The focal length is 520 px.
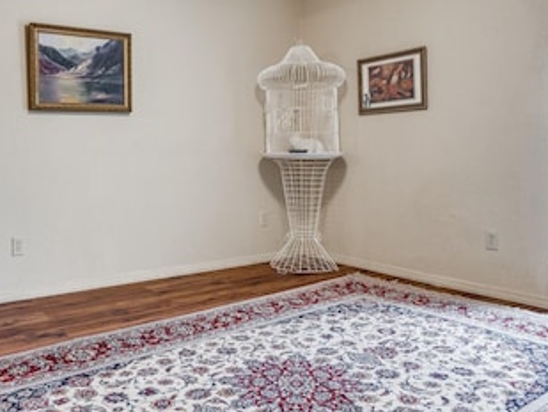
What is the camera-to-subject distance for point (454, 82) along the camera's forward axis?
3.68m

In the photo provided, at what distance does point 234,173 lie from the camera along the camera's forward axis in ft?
14.1

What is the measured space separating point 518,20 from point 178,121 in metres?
2.32

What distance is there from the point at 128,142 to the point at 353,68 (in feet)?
6.29

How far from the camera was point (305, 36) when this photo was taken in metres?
4.63

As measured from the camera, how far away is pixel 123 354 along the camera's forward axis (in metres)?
2.34

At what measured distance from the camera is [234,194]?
4.31 m

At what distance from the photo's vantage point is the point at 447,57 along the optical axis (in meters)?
3.69

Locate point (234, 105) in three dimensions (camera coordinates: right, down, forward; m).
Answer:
(-0.33, -0.84, 4.26)

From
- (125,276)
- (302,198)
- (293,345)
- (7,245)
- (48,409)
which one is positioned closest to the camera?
(48,409)

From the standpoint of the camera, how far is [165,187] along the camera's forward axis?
12.7 ft

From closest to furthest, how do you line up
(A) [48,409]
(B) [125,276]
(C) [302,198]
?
(A) [48,409], (B) [125,276], (C) [302,198]

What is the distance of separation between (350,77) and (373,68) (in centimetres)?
23

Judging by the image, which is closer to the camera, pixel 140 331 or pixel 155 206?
pixel 140 331

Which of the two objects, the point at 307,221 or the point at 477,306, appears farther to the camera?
the point at 307,221

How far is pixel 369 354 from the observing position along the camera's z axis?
2.51 metres

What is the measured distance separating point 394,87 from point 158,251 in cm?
214

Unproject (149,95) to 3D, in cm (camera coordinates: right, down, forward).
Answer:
(-93, -82, 371)

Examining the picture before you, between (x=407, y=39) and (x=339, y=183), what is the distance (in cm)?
125

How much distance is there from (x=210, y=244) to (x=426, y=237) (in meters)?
1.58

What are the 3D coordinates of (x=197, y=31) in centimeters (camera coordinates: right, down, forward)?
(-60, -138, 396)

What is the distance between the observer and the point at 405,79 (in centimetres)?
394

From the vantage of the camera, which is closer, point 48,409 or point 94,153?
point 48,409
